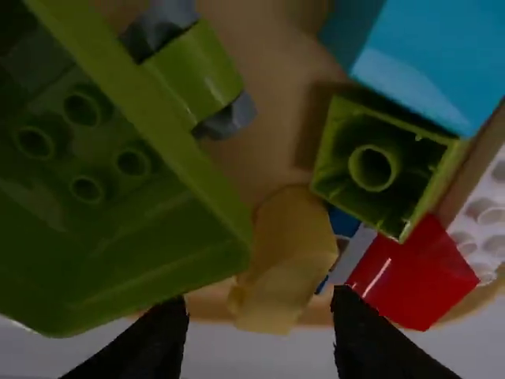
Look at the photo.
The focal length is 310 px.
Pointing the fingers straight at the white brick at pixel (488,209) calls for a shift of 0.080 m to the right and 0.020 m up.
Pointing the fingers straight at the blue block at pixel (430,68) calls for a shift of 0.032 m to the right and 0.068 m up.
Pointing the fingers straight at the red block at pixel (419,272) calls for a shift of 0.053 m to the right and 0.004 m up.
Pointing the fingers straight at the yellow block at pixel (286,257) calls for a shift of 0.007 m to the right and 0.016 m up.
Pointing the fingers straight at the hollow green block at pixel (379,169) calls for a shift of 0.033 m to the right and 0.040 m up.
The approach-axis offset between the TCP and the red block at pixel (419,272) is 0.010 m.
